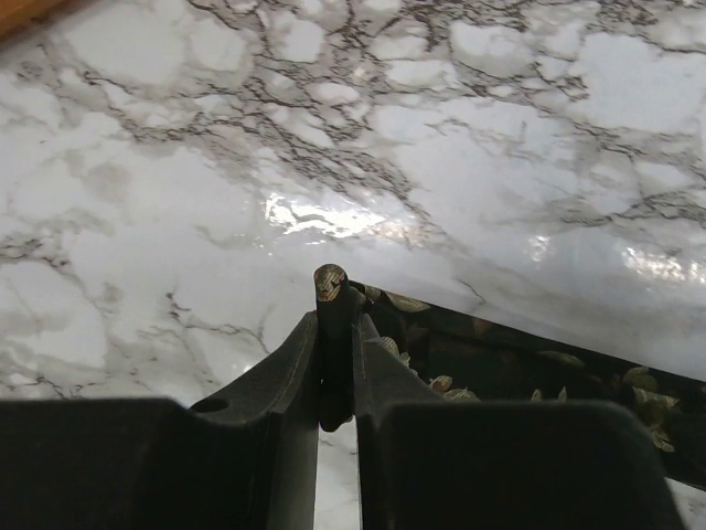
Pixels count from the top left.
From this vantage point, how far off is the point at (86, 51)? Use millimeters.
232 mm.
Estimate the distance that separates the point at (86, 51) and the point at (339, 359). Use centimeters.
22.6 cm.
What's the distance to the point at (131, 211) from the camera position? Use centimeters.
22.8 cm.
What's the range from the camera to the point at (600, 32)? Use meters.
0.192 m.
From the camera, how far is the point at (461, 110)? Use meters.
0.201 m.
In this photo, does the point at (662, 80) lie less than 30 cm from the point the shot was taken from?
Yes.
